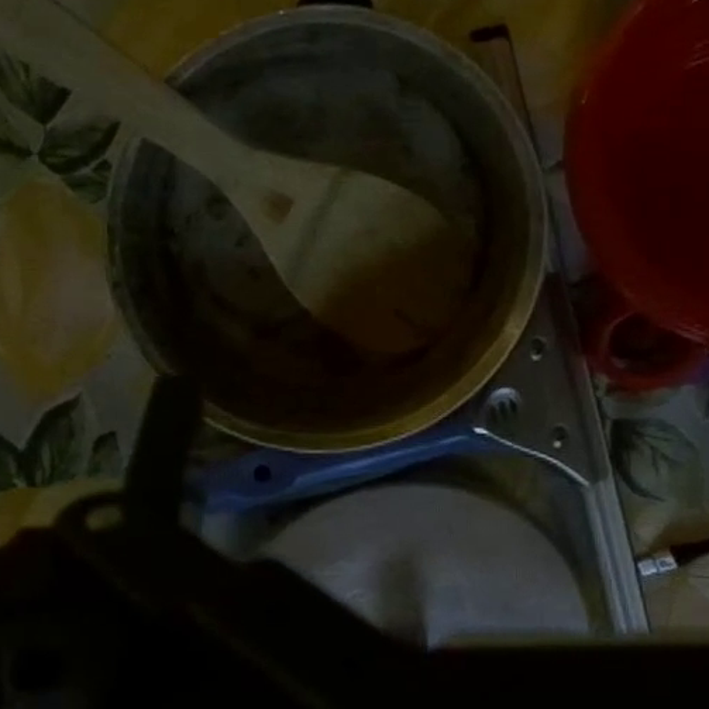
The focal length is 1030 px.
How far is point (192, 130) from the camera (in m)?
0.368
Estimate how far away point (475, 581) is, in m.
0.426
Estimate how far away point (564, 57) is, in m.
0.418
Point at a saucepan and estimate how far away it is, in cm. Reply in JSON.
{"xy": [326, 82], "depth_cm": 42.0}
